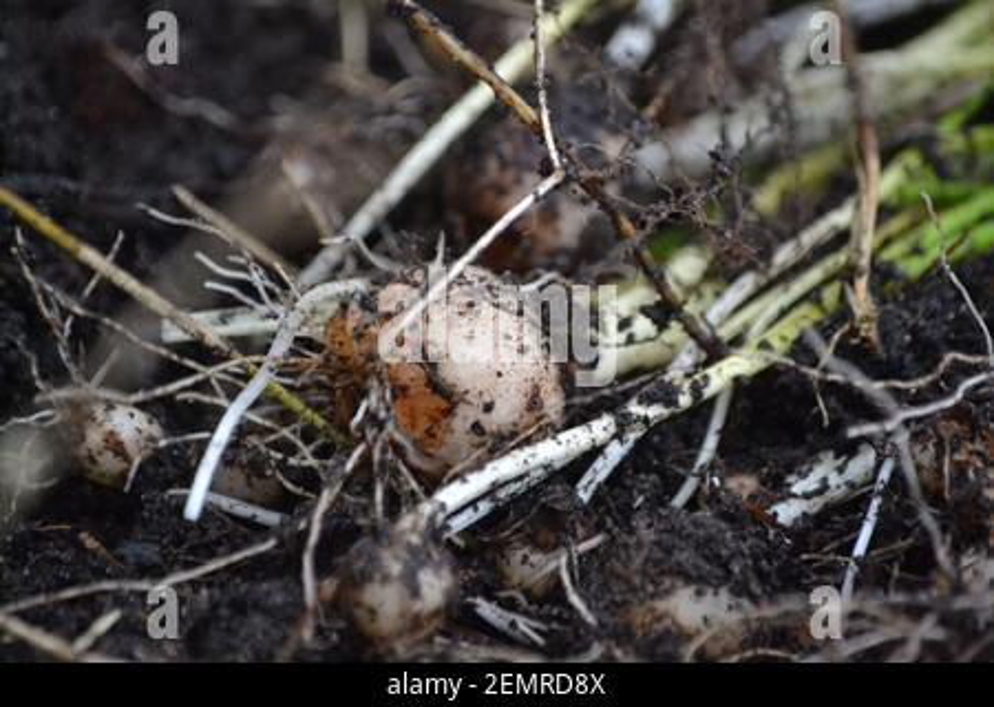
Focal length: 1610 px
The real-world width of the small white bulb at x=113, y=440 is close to 1 cm.
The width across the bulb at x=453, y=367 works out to 3 cm.
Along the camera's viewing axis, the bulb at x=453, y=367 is 21 cm out.
